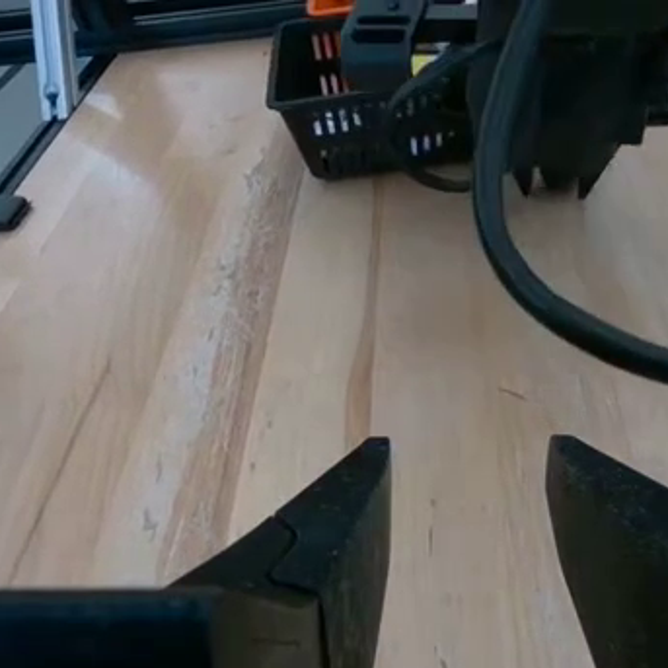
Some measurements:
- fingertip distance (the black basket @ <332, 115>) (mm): 252
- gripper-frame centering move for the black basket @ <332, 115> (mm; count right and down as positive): [-48, -56]
